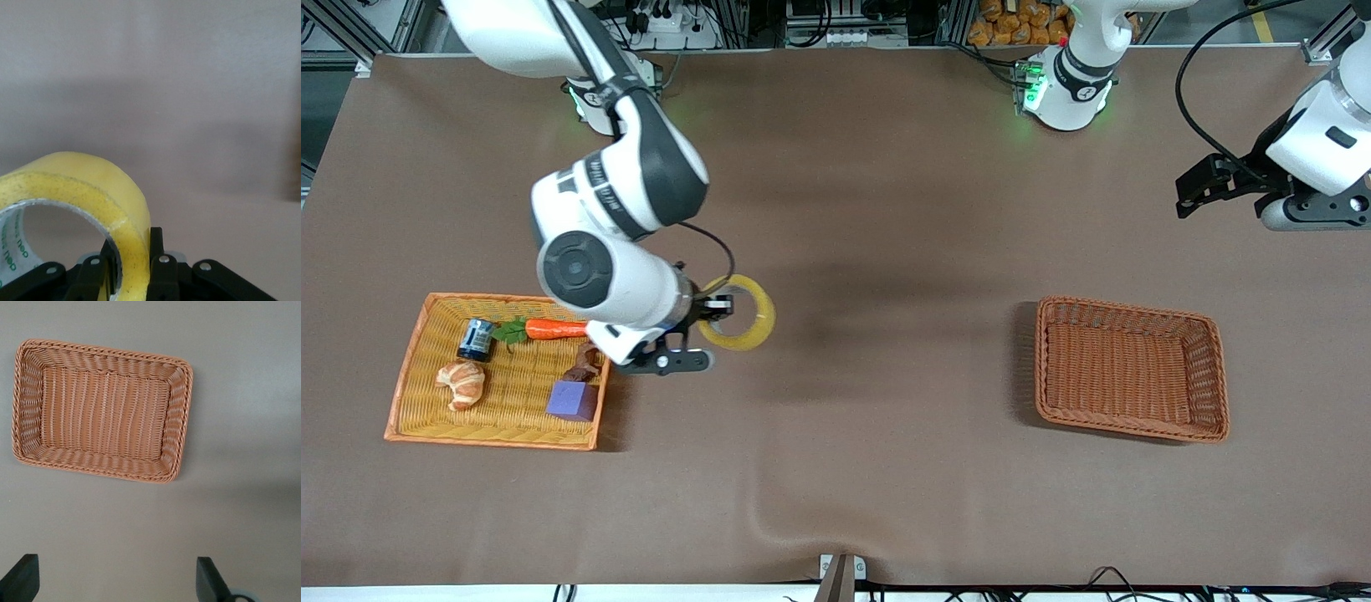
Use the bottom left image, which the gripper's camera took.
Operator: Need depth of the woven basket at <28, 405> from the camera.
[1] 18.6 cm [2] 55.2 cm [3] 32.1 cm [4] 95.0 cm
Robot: [2] 55.2 cm
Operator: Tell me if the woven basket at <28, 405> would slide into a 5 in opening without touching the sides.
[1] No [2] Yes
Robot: [1] No
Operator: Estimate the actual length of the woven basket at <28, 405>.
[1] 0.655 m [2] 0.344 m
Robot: [2] 0.344 m
